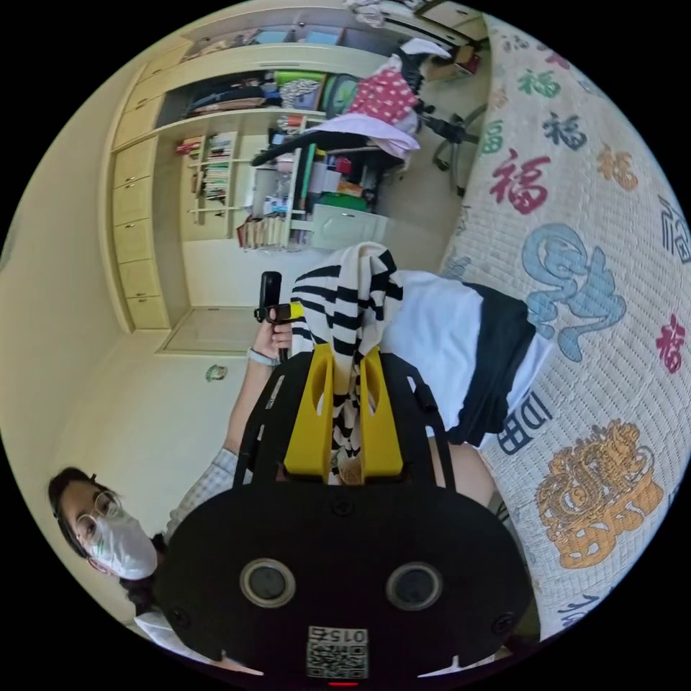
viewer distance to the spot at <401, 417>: 0.07m
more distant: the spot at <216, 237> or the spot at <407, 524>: the spot at <216, 237>
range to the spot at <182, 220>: 1.59m
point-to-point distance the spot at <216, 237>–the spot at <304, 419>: 2.64m
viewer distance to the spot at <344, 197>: 1.56m
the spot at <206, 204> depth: 1.55m
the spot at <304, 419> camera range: 0.07m
